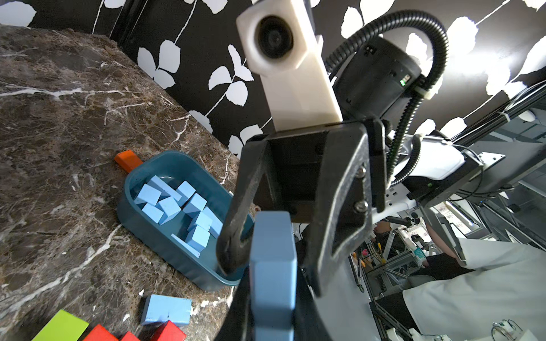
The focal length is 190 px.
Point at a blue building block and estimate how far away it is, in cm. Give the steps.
Position in the image: (273, 266)
Opposite edges: (249, 276), (296, 276)
Size in pixels = 296 - 249 = 47 px
Real size ≈ 1.4 cm
Depth = focal length * real size / size in pixels = 190 * 1.4 / 47 = 5.7 cm
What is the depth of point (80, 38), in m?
0.460
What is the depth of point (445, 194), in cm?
35.3
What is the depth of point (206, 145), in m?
0.584
